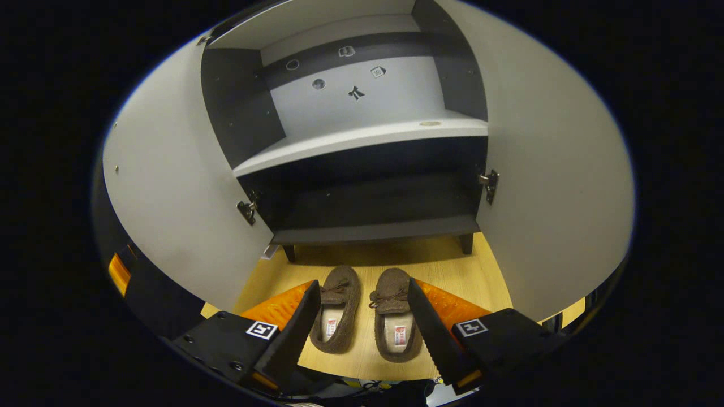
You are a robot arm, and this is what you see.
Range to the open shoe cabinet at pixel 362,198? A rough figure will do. Around 43 centimetres.
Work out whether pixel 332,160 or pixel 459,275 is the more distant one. The farther one is pixel 332,160.
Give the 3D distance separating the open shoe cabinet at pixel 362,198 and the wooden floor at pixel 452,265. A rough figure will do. They're about 27 centimetres apart.
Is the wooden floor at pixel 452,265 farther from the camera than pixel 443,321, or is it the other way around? The more distant is the wooden floor at pixel 452,265.
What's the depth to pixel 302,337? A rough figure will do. Close to 8 centimetres.
